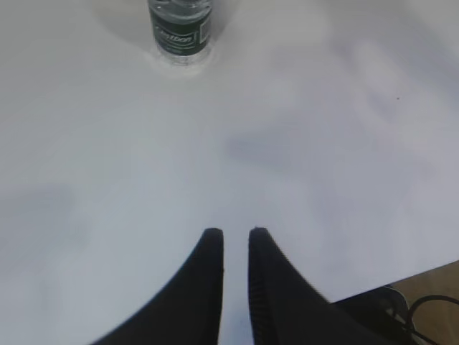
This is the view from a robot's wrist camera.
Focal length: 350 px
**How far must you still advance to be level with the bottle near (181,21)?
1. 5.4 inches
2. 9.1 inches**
2

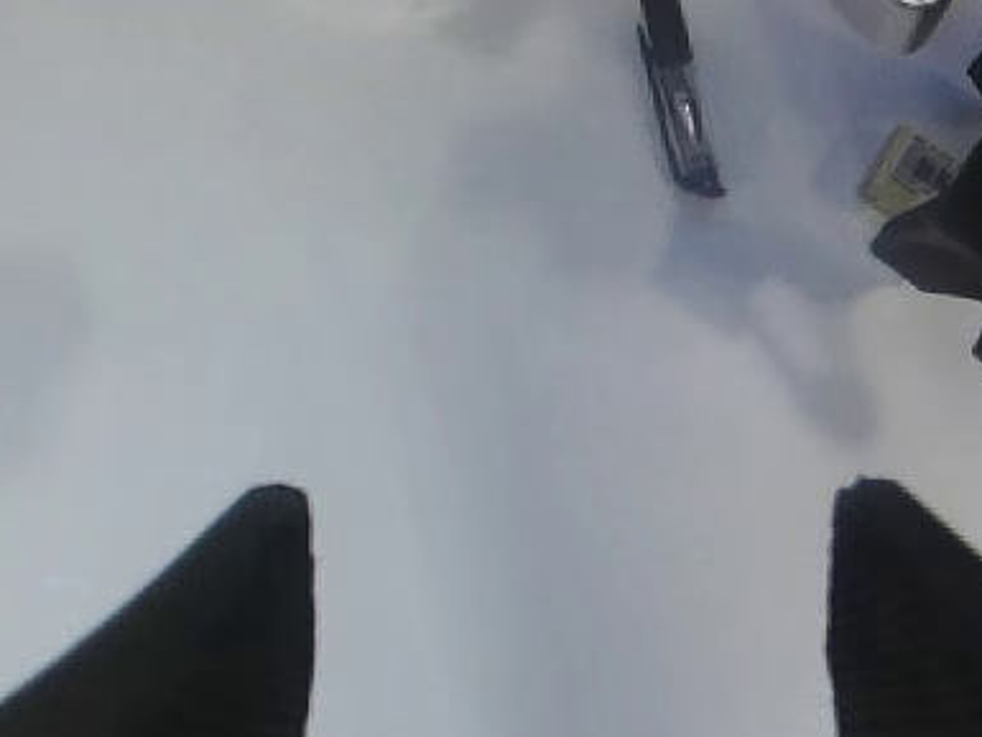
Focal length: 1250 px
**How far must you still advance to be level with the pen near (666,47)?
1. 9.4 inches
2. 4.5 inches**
1

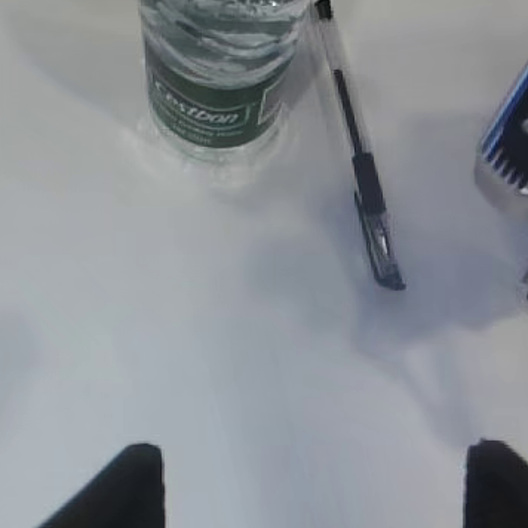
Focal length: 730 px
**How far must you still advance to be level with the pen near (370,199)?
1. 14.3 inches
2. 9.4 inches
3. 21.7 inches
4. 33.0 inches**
2

